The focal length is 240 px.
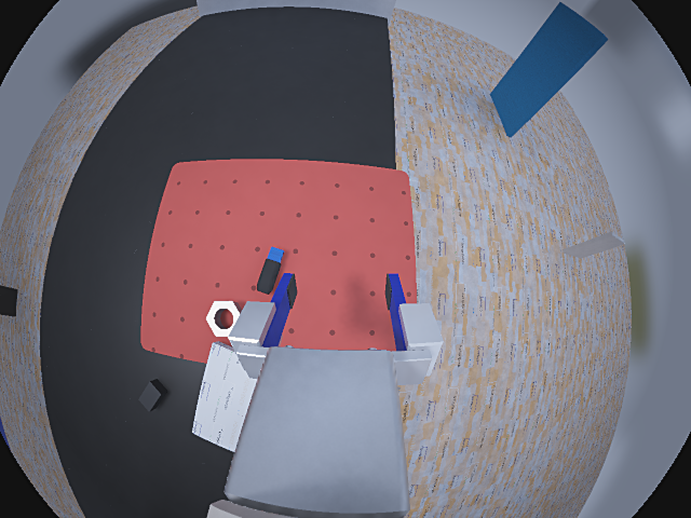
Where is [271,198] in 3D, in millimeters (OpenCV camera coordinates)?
(-96, -79, 294)

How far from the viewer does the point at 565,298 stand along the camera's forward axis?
54.08 inches

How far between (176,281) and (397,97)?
192.7cm

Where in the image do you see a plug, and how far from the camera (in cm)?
(270,271), 26.0 cm

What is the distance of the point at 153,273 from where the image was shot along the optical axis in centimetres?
24.8

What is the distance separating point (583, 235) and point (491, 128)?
1472 mm

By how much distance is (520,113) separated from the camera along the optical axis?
143.4 centimetres

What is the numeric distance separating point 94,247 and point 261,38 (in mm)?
585

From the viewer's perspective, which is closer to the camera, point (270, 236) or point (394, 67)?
point (270, 236)

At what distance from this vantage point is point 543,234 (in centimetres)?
146.6

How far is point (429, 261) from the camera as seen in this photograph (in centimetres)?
125.4

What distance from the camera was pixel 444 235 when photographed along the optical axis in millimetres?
1306

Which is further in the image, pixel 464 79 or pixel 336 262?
pixel 464 79

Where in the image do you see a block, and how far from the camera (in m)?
(152, 395), 0.197 m

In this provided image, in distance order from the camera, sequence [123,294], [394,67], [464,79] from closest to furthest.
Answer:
[123,294] < [394,67] < [464,79]

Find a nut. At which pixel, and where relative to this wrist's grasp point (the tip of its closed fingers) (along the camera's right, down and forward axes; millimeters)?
[217, 314], offset (-142, 46, 77)

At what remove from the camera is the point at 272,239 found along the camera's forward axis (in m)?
0.283

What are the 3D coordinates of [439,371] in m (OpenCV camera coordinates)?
(0.506, 0.604, 1.122)

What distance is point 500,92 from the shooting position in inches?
65.03

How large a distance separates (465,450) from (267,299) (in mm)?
1600
